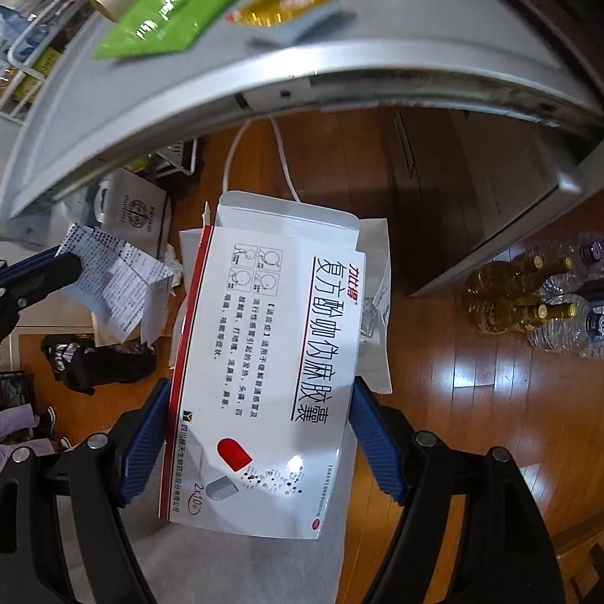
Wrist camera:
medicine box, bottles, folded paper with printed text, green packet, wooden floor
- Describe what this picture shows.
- A gripper holds a white medicine box with Chinese writing above a wooden floor, with bottles off to the right and a curved grey surface at the top.
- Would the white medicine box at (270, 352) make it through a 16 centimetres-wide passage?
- Yep.
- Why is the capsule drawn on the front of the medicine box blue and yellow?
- The capsule drawn on the box is actually red and grey.
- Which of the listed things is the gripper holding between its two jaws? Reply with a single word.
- Box
